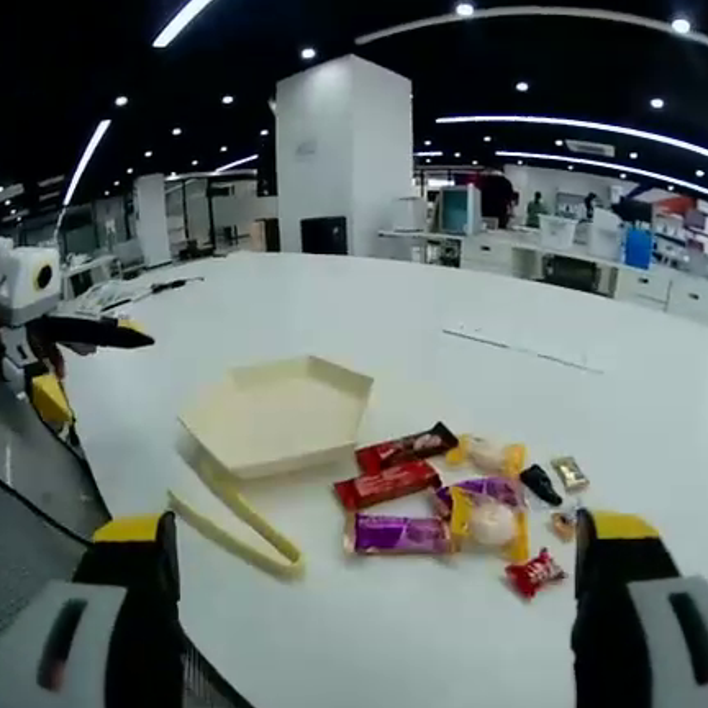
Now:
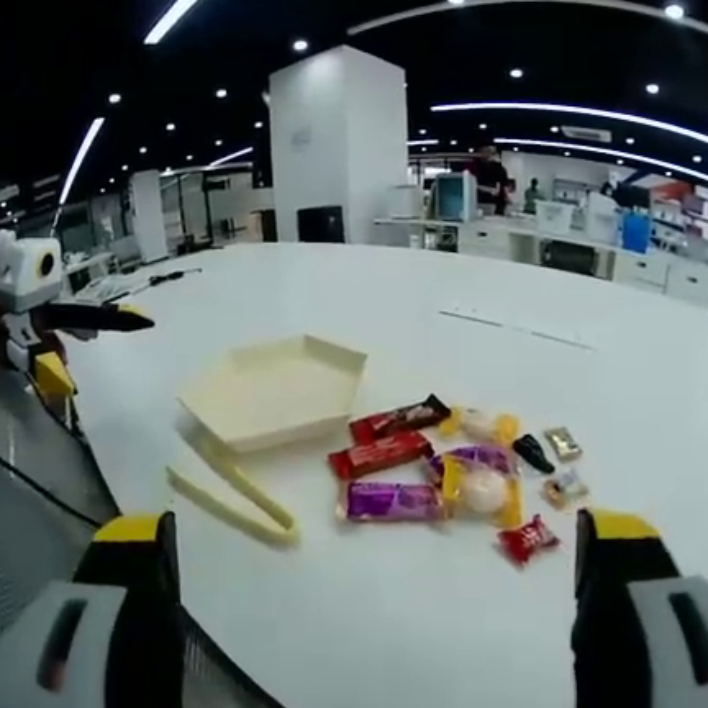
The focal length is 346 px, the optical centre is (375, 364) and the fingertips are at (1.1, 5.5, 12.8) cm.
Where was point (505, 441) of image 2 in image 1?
[513, 472]
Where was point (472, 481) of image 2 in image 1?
[481, 514]
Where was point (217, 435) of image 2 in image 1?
[219, 460]
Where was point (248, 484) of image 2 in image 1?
[251, 512]
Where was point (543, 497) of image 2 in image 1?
[550, 529]
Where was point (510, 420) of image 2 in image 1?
[518, 450]
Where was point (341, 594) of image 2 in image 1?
[347, 627]
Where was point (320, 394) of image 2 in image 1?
[325, 419]
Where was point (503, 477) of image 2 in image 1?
[512, 510]
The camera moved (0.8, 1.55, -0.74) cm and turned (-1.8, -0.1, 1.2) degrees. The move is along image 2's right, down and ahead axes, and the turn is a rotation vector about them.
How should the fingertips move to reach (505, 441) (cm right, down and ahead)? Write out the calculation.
Match in image 1: (513, 472)
Lens distortion: too large to triangulate
Depth: about 29.7 cm
Right of the camera: about 12.0 cm
Down from the camera: about 7.1 cm
Offset = (right, down, depth) - fingertips = (12.0, 7.1, 29.7) - (1.1, 5.5, 12.8) = (10.9, 1.6, 16.9) cm
Between the fingers? no
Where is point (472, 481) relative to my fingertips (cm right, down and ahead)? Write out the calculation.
Match in image 1: (481, 514)
Lens distortion: too large to triangulate
Depth: about 23.6 cm
Right of the camera: about 7.1 cm
Down from the camera: about 8.5 cm
Offset = (right, down, depth) - fingertips = (7.1, 8.5, 23.6) - (1.1, 5.5, 12.8) = (6.0, 3.0, 10.8) cm
Between the fingers? no
